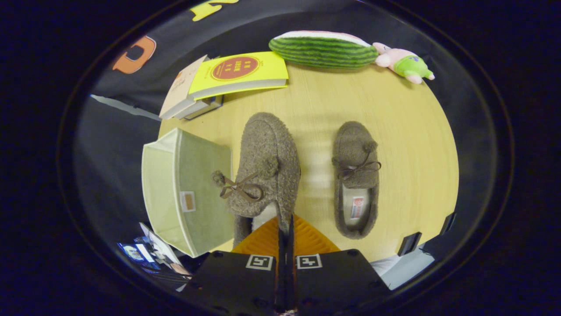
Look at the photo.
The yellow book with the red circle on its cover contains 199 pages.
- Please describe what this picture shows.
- A gripper is at a brown slipper on a light wooden table, with a matching slipper, a pale fabric bin, books, a watermelon-slice-shaped item and a pink and green toy also on the table.
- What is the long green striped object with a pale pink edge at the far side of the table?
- A watermelon-slice-shaped item
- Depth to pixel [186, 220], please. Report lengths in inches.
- About 6.8 inches from the camera.
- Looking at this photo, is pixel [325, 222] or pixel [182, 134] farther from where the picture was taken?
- Pixel [325, 222], it's more distant.
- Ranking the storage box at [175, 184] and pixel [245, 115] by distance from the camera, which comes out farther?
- Pixel [245, 115] is further away.
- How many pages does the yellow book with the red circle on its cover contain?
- The yellow book contains 199 pages.
